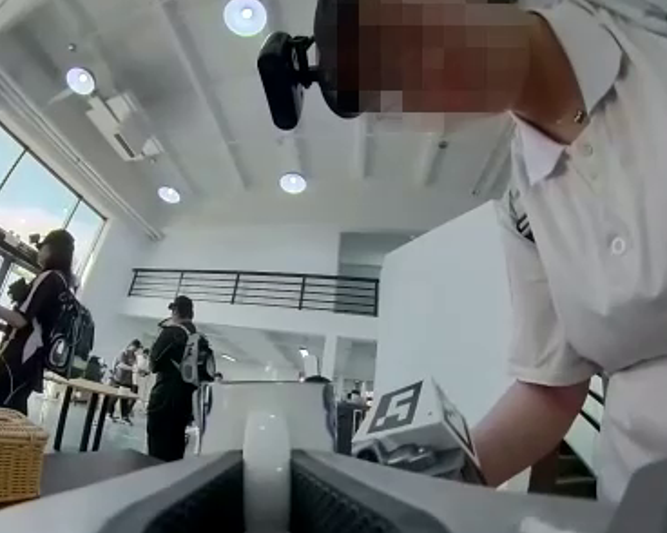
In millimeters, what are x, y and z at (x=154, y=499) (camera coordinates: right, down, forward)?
(-42, 59, 43)

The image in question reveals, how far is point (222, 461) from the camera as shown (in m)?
0.074

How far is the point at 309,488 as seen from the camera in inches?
2.83

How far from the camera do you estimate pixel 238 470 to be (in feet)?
0.244

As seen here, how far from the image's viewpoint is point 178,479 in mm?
56

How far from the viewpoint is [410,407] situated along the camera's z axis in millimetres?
210

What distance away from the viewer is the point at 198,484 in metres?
0.056

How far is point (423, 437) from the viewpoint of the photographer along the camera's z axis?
0.181 metres

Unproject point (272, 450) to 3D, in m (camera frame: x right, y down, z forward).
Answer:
(-0.019, 0.067, 0.083)

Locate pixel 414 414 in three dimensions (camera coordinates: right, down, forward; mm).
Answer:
(68, 111, 198)

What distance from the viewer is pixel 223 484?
6.5 cm

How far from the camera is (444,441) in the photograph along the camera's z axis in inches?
6.89
